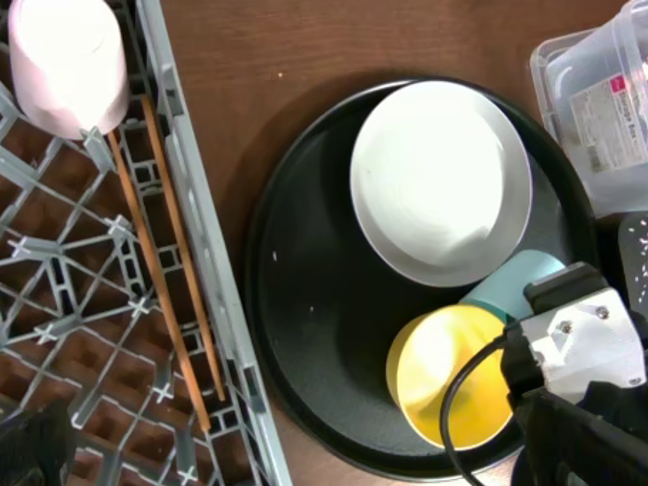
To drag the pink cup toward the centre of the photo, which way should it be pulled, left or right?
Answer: right
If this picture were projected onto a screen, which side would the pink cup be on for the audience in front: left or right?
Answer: left
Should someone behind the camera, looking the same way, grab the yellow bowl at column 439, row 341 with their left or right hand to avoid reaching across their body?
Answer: right
